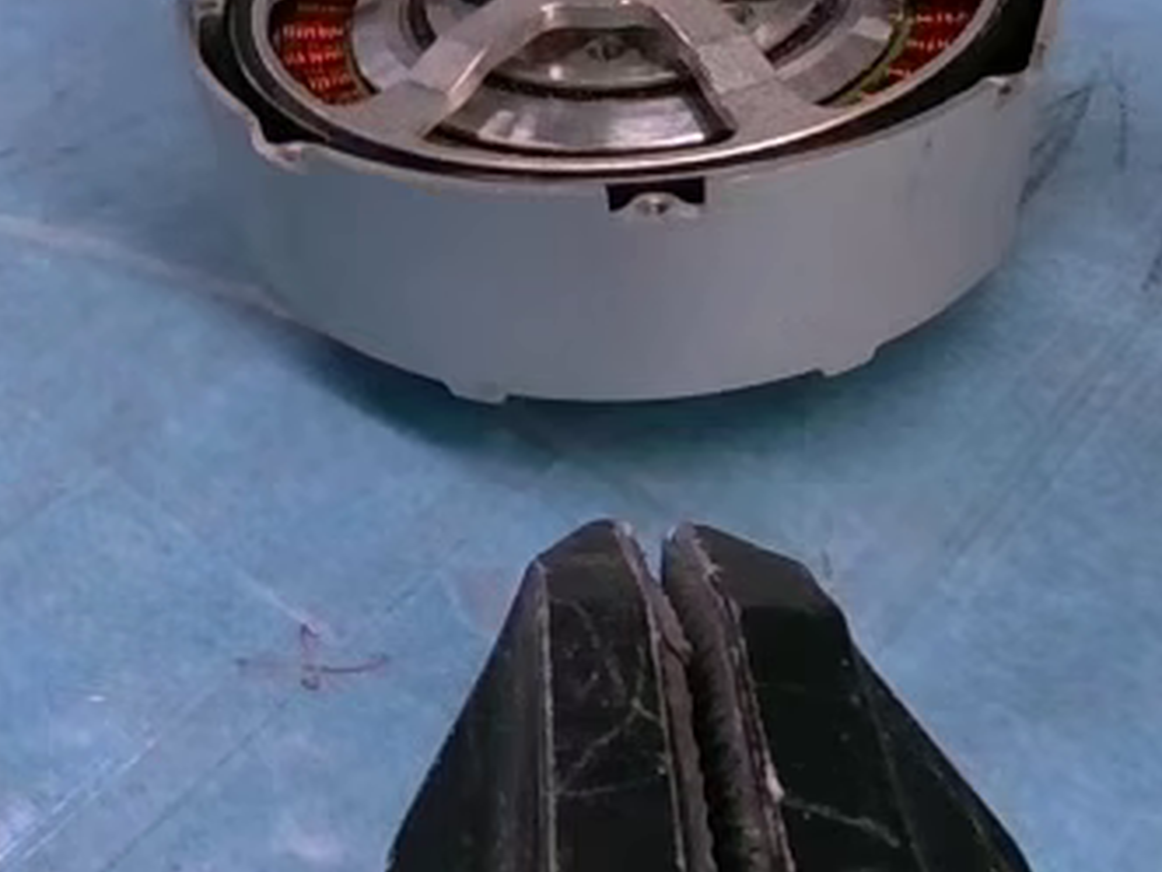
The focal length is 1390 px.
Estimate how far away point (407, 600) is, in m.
0.13
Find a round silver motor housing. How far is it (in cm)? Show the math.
Position in the image: (750, 253)
Opposite edges: (208, 87), (1041, 87)
Size in the image = 1041 − 208 = 833 px
Physical size ≈ 8.0 cm
Distance = focal length × physical size / size in the image = 1390 × 8.0 / 833 = 13.3 cm
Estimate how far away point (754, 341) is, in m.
0.13
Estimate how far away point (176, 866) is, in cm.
11.5
